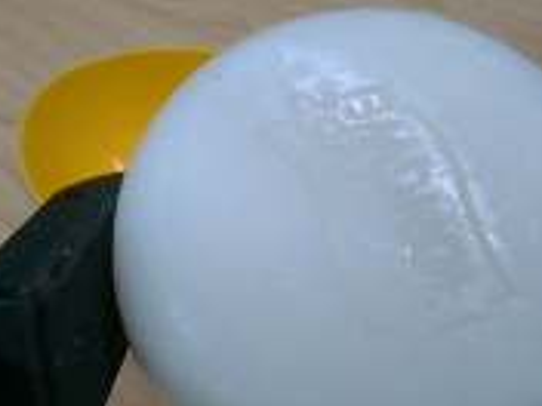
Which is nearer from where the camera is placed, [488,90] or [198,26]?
[488,90]

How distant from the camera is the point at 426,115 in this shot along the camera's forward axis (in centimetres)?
6.7

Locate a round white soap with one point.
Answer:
(374, 266)

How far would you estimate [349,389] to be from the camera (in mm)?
60

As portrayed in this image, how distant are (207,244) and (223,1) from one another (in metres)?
0.25

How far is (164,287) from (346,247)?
0.72 inches

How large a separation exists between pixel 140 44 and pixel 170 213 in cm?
23.1

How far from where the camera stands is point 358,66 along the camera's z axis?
7.1cm

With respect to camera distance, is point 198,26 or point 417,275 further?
point 198,26

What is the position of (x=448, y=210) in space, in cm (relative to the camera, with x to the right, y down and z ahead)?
(1.7, 0.1, 6.3)

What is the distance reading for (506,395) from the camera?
5.9cm

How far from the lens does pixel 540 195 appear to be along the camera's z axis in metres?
0.06

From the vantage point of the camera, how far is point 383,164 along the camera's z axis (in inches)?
2.56

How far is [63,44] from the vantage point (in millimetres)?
289

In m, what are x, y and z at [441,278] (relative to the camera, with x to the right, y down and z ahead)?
(0.016, 0.007, 0.061)

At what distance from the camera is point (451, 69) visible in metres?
0.07

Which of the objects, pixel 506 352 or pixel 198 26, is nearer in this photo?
pixel 506 352
